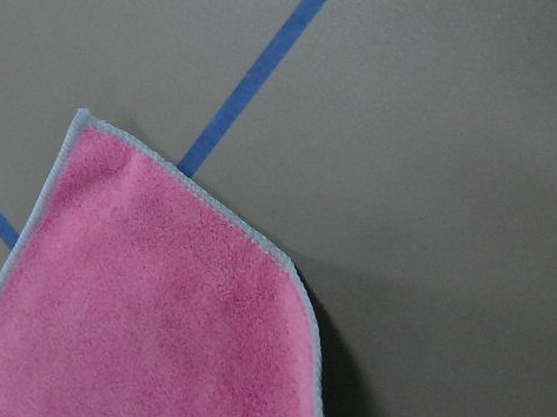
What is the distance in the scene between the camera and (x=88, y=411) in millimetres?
274

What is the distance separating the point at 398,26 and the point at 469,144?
2.37 inches

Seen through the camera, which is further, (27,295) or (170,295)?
(27,295)

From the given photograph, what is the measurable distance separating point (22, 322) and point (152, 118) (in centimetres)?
13.4

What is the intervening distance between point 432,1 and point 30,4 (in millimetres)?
229

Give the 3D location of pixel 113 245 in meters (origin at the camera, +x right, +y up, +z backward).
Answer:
(-0.084, -0.019, -0.278)

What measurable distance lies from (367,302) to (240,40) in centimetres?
13.7

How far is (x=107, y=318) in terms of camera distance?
27.4 cm

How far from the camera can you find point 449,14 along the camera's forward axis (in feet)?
0.75

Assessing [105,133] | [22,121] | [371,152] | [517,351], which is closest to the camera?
[517,351]

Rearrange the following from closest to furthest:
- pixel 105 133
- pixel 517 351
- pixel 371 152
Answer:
pixel 517 351 → pixel 371 152 → pixel 105 133

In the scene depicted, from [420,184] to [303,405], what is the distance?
10.7 cm

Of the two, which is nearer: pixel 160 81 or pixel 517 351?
pixel 517 351

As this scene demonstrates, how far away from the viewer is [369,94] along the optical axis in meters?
0.24

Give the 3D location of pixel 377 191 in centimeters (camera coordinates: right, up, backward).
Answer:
(4.3, 0.7, -23.4)

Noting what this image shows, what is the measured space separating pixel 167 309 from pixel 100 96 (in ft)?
0.40

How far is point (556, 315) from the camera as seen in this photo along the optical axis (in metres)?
0.20

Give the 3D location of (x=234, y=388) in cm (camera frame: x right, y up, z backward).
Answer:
(-2.0, -8.1, -24.5)

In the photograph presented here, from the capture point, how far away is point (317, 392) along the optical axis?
23.2 centimetres

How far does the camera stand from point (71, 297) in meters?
0.28

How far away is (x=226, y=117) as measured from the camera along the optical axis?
0.26m

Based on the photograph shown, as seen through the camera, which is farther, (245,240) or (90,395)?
(90,395)

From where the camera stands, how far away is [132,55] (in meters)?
0.29
